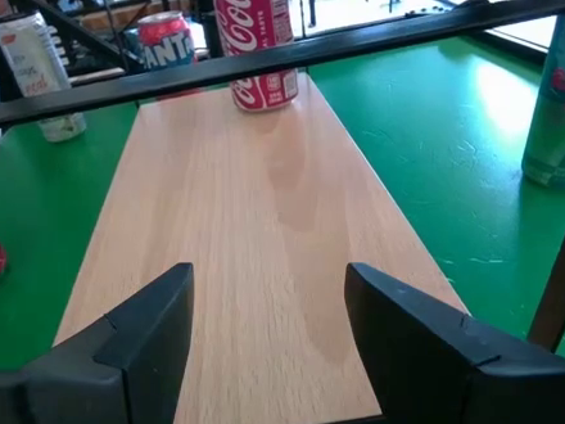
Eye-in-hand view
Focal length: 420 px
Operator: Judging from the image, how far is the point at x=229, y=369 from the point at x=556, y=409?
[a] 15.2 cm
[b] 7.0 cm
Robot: [a]
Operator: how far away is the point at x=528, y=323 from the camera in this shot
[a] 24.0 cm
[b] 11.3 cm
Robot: [a]
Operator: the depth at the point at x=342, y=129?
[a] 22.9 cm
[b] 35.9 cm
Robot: [b]
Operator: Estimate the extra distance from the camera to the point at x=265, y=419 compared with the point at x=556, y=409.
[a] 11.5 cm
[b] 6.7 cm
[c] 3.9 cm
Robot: [a]
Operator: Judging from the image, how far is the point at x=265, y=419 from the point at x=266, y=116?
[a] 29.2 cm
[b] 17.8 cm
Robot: [a]
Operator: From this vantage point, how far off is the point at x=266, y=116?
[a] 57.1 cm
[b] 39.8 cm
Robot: [b]
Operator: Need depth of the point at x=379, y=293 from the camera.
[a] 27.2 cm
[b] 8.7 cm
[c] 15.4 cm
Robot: [b]
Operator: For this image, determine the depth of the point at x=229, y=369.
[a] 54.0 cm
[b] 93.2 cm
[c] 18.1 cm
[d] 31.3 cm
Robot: [c]
